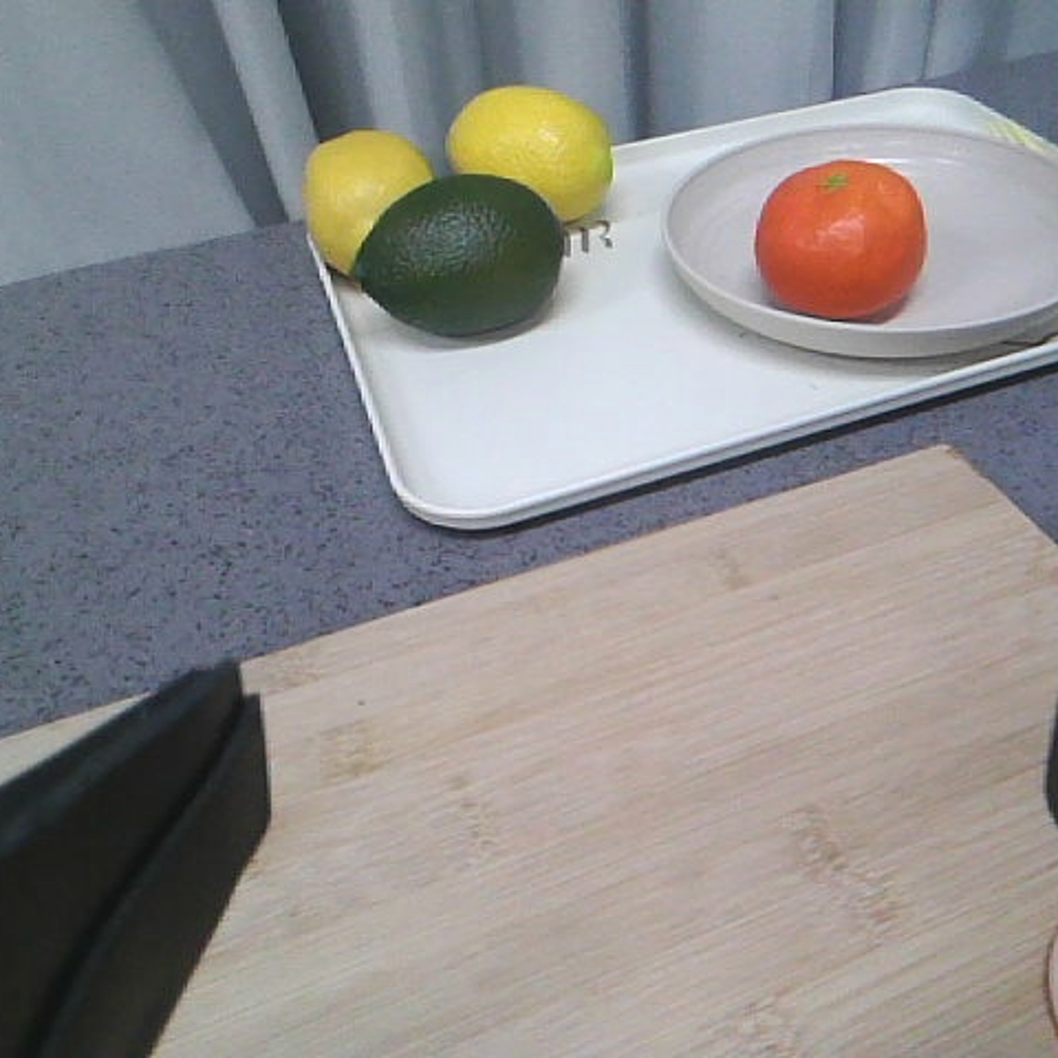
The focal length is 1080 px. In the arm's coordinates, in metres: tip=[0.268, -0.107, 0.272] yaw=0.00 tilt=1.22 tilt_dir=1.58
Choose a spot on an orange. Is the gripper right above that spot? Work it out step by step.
Orange: pixel (843, 236)
Spot straight below the gripper: below the image
Gap right in the image ≈ 0.077 m
Gap up in the image ≈ 0.323 m
Image right, in the arm's axes = (cos(yaw), sin(yaw)) = (cos(0.00), sin(0.00)) = (1.000, 0.000)
Image up, in the arm's axes = (-sin(yaw), cos(yaw)) = (0.000, 1.000)
Move = gap right × image right + gap up × image up = 0.077 × (1.000, 0.000) + 0.323 × (0.000, 1.000) = (0.077, 0.323) m
New position = tip + move = (0.268, -0.107) + (0.077, 0.323) = (0.345, 0.216) m
Length of the move = √(0.077² + 0.323²) = 0.332 m
Lined up (within 0.02 m)? 0.332 ≥ 0.02, so no
